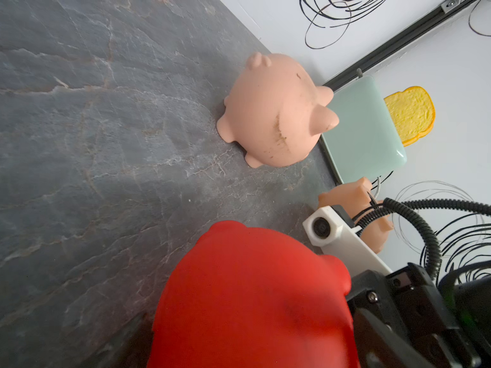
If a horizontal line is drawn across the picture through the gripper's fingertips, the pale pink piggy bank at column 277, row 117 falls above it.
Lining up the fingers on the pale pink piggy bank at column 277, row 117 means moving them 3 cm right and 6 cm up.
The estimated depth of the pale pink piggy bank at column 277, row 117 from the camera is 21 cm.
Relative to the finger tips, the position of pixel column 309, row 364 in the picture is lower.
